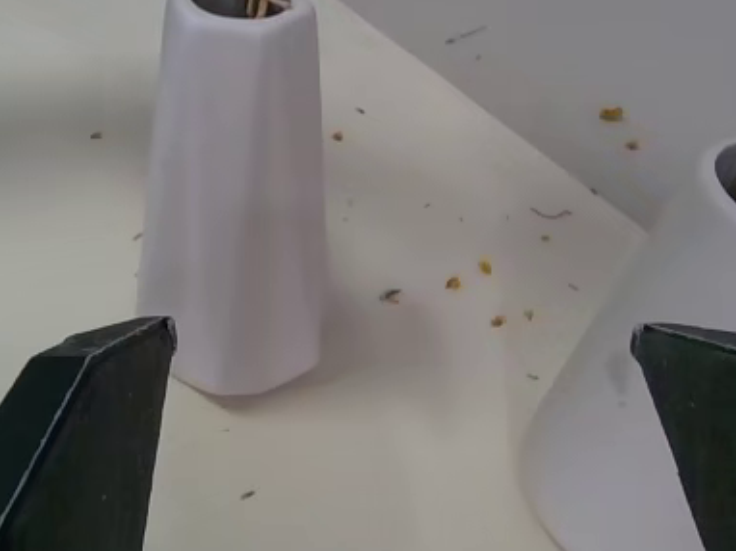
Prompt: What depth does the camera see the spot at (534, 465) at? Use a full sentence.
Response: The spot at (534, 465) has a depth from the camera of 26.9 cm.

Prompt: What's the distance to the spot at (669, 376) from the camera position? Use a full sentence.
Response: The spot at (669, 376) sits 9.7 cm from the camera.

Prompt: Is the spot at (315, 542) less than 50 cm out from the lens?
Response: Yes.

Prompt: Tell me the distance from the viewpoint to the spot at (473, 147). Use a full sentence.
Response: The distance between the lens and the spot at (473, 147) is 45.6 cm.

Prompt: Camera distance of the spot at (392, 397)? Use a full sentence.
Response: The camera's distance to the spot at (392, 397) comes out to 31.2 cm.

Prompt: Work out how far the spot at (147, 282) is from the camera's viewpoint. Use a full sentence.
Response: Relative to the camera, the spot at (147, 282) sits at a depth of 28.2 cm.

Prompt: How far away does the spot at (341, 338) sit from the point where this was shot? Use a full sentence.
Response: The spot at (341, 338) appears at a camera distance of 33.1 cm.

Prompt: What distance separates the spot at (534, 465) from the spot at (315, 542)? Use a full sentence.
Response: As the crow flies, the spot at (534, 465) to the spot at (315, 542) is 8.1 cm.

